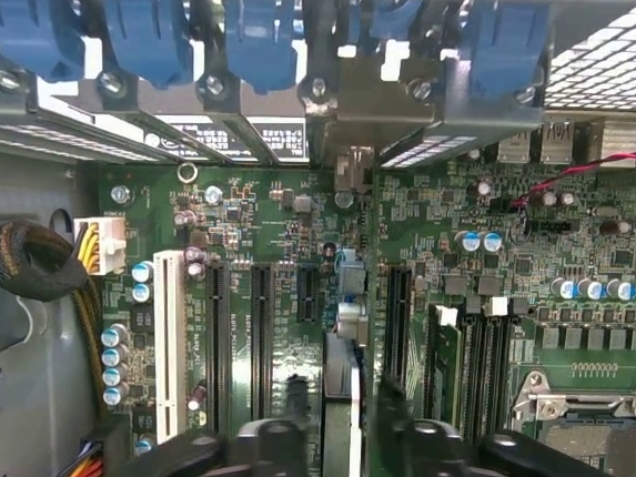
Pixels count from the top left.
Operator: depth of the blue slot latches at [240, 32]
Answer in mm.
Robot: 72 mm or so.
Operator: What's the camera's distance to the motherboard at [272, 203] in mm?
Robot: I'd estimate 197 mm.
Operator: Measured from the camera, is the spot at pixel [78, 473] farther than the CPU socket?
Robot: Nope.
